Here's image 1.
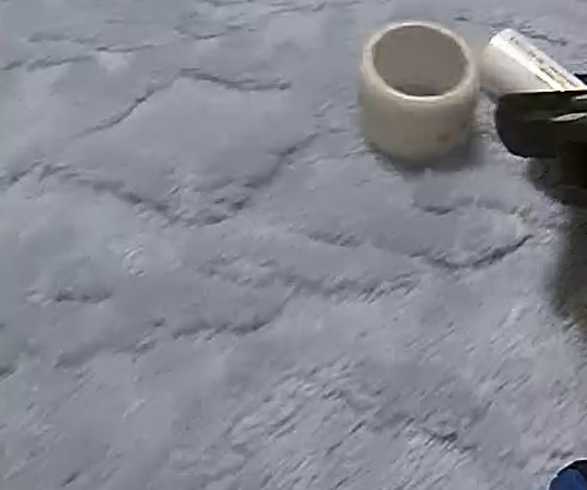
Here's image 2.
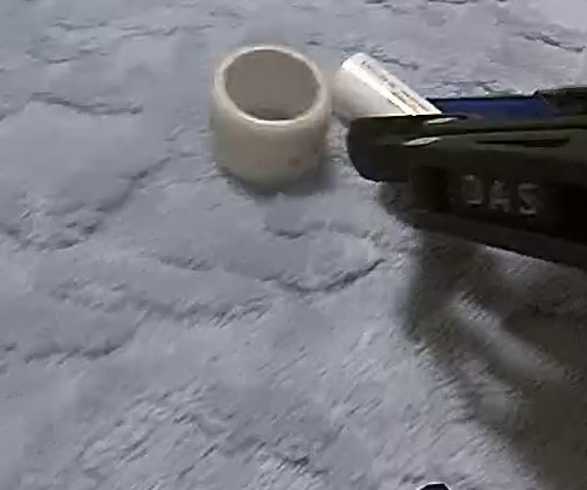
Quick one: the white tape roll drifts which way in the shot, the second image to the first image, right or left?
right
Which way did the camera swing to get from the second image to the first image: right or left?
left
